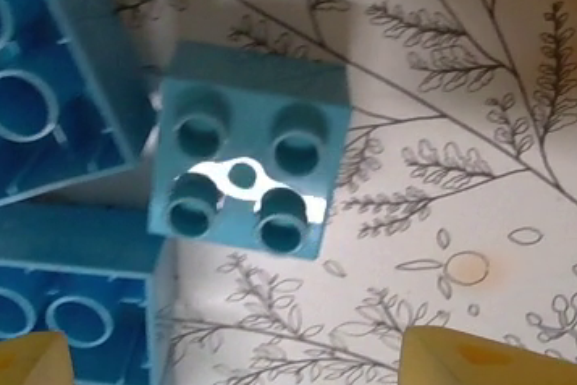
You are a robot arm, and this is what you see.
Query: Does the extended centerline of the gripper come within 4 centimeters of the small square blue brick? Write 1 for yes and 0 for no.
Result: 1
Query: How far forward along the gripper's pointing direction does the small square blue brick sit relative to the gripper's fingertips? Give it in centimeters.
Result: 2.4 centimeters
